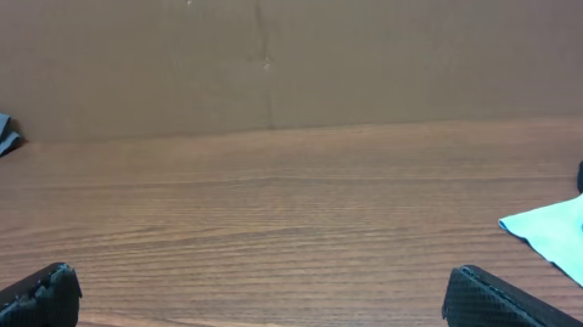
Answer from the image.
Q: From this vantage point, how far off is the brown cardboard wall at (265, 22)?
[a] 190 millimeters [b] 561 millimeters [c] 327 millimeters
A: b
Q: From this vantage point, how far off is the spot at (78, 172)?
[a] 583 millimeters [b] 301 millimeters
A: a
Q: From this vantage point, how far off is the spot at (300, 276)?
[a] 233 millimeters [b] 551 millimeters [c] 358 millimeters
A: c
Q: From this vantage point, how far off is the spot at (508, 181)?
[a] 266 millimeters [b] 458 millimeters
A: b
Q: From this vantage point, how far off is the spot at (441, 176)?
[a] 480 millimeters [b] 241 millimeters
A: a
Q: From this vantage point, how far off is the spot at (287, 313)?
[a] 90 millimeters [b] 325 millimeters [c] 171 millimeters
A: b
